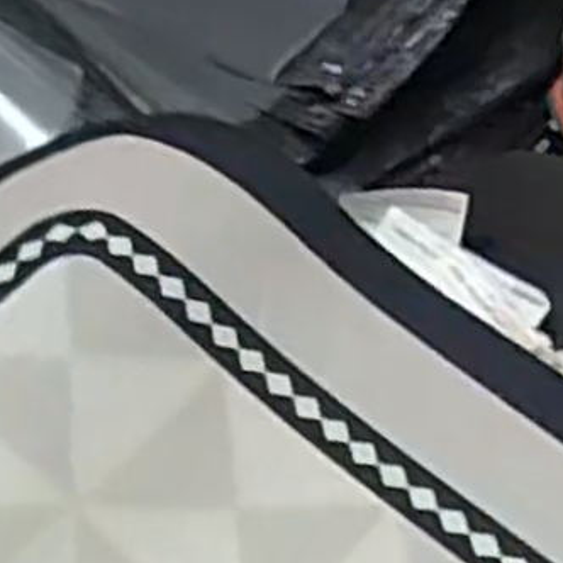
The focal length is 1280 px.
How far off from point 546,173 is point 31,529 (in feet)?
1.35

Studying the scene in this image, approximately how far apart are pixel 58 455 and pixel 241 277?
0.15 meters

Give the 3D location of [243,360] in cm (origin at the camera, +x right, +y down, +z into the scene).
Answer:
(-2.0, 4.2, 67.8)

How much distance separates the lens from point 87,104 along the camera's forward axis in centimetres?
87.6

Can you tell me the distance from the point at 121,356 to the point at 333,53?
0.30 meters

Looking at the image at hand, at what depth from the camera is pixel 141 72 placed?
890 mm

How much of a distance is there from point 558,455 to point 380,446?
0.305ft

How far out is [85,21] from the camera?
3.037 feet

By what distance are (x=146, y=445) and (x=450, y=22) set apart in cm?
34.7

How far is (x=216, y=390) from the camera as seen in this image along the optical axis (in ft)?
2.18

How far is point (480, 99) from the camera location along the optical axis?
0.85 metres

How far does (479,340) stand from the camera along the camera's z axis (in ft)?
2.30

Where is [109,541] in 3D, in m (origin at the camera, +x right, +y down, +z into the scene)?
(-0.084, 0.126, 0.613)

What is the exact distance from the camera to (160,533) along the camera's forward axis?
62.2 centimetres

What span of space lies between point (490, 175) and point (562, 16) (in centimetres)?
11.8

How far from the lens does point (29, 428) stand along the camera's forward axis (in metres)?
0.64

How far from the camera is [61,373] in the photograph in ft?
2.15

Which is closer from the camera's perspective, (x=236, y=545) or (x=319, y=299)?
(x=236, y=545)

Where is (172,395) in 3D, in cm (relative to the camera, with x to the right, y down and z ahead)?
(-5.6, 5.9, 65.7)
